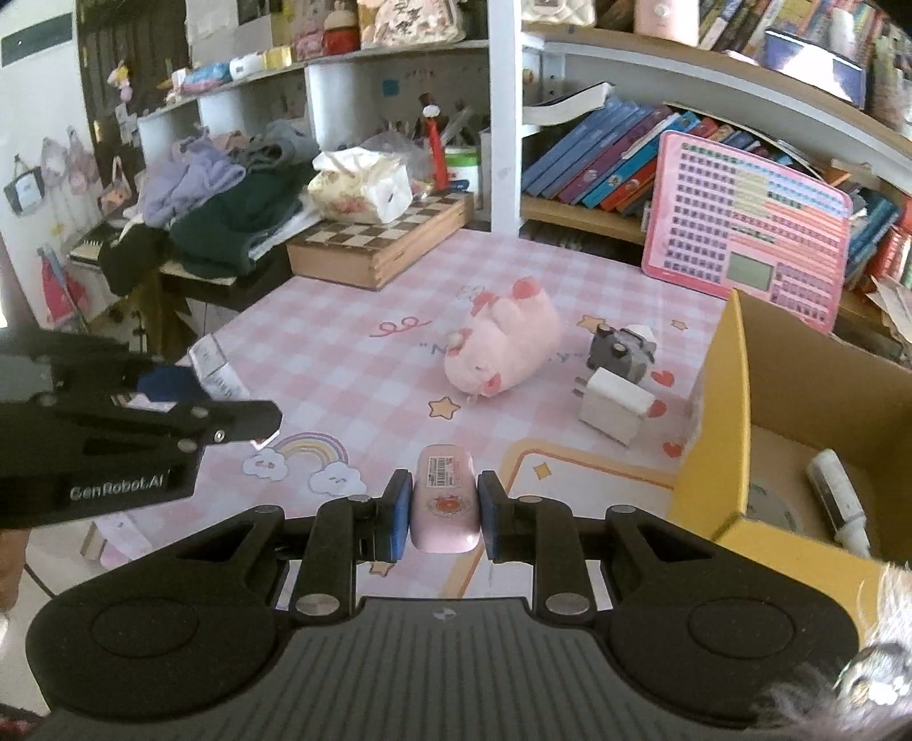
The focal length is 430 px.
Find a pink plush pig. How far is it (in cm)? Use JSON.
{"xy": [511, 336], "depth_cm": 32.8}
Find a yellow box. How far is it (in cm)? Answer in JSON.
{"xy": [780, 392], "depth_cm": 28.3}
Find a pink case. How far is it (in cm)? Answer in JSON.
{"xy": [444, 523], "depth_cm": 11.1}
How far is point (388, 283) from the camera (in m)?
0.520
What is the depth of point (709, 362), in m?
0.292
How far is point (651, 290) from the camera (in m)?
0.501
